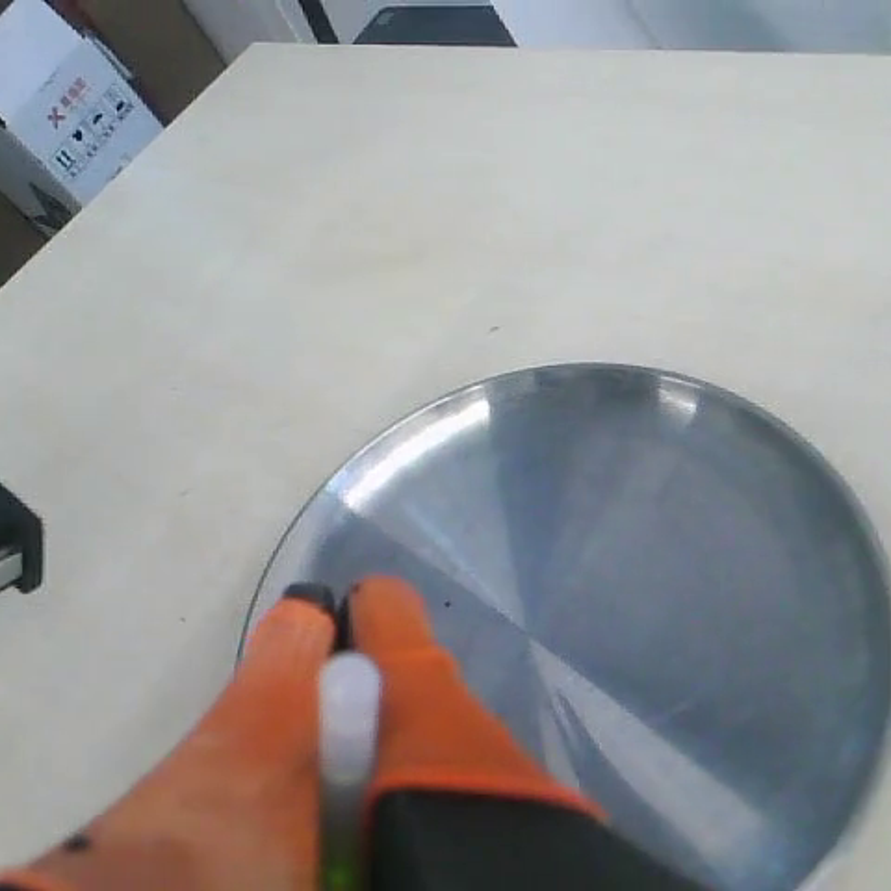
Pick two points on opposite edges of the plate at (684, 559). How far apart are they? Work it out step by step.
Actual size ≈ 23.8 cm
Edge pixels: (370, 446), (886, 732)
Size in the image = √((886 − 370)² + (732 − 446)²) = 590 px
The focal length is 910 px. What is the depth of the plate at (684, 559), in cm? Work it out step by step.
Distance = focal length × actual size ÷ size in the image = 910 × 23.8 ÷ 590 = 36.7 cm
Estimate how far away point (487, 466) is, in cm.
41.9
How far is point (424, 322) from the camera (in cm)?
51.6
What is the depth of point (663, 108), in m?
0.530
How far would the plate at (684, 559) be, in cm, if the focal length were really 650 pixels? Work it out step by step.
Distance = focal length × actual size ÷ size in the image = 650 × 23.8 ÷ 590 = 26.2 cm
